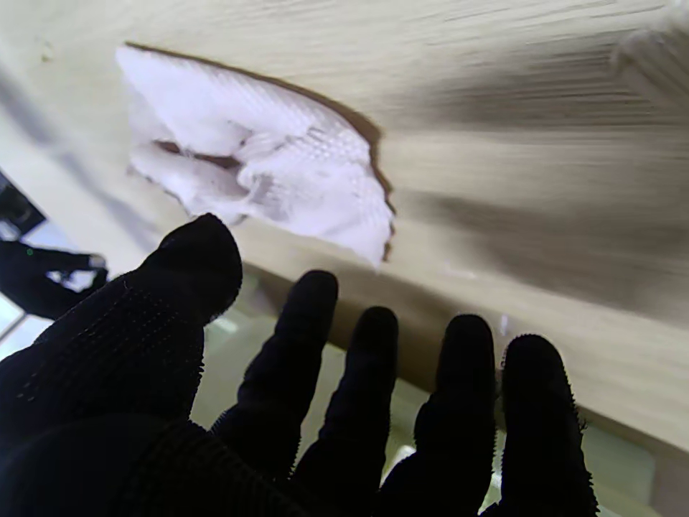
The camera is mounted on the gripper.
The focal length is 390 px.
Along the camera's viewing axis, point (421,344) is 291 mm out.
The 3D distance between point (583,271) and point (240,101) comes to 176 mm.
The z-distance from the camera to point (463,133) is 157 mm.
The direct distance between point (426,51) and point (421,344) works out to 204 mm.
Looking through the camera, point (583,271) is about 171 mm away.
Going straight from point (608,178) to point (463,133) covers 52 mm.
